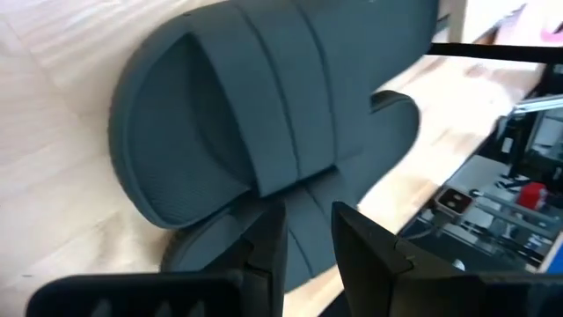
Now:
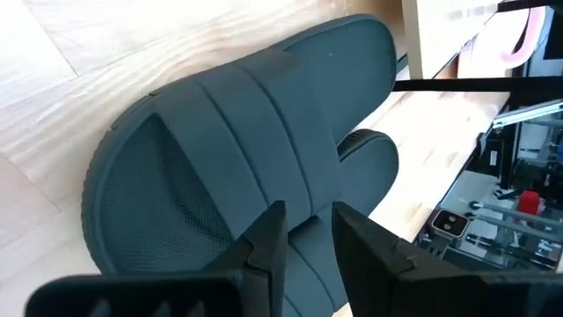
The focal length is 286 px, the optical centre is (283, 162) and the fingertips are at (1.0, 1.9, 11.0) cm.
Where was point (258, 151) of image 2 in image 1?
[293, 88]
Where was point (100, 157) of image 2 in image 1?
[130, 73]
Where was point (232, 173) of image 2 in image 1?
[265, 107]
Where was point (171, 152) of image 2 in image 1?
[201, 78]
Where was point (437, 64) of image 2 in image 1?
[479, 30]
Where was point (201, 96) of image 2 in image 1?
[239, 20]
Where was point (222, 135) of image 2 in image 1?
[259, 63]
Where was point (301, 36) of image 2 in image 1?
out of view
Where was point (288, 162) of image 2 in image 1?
[321, 105]
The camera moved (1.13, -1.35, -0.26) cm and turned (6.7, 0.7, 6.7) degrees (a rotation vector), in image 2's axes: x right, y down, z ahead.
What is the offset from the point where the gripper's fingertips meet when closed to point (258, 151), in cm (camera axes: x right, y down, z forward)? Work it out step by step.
Match in image 1: (293, 88)
Lens distortion: small
Corrected for the turn = (293, 88) rotated by (-6.7, -0.7, -6.7) degrees = (283, 122)
Parallax in y = 122 - 151 = -29 px
Pixels from centre = 122 - 162 = -40 px
Depth = (focal length * move down - pixels from centre * move ahead) / parallax = (286 * (-1.35) - (-40) * (-0.26)) / (-29) = (-386.1 - 10.4) / (-29) = -396.5 / (-29) = 13.7 cm
Right of the camera = (x - centre x) * depth / focal length = (258 - 283) * 13.7 / 286 = -1.2 cm
Down from the camera = (y - centre y) * depth / focal length = (151 - 162) * 13.7 / 286 = -0.5 cm
Offset = (right, down, depth) - fingertips = (-1.2, -0.5, 13.7) - (1.0, 1.9, 11.0) = (-2.2, -2.4, 2.7) cm
Would closing now pinch that exact spot? no
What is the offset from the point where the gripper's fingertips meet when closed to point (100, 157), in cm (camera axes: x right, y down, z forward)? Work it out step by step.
Match in image 1: (130, 73)
Lens distortion: small
Corrected for the turn = (130, 73) rotated by (-6.7, -0.7, -6.7) degrees = (122, 126)
Parallax in y = 126 - 157 = -31 px
Pixels from centre = 126 - 162 = -36 px
Depth = (focal length * move down - pixels from centre * move ahead) / parallax = (286 * (-1.35) - (-36) * (-0.26)) / (-31) = (-386.1 - 9.36) / (-31) = -395.46 / (-31) = 12.8 cm
Right of the camera = (x - centre x) * depth / focal length = (100 - 283) * 12.8 / 286 = -8.2 cm
Down from the camera = (y - centre y) * depth / focal length = (157 - 162) * 12.8 / 286 = -0.2 cm
Offset = (right, down, depth) - fingertips = (-8.2, -0.2, 12.8) - (1.0, 1.9, 11.0) = (-9.2, -2.1, 1.8) cm
Would closing now pinch that exact spot? no
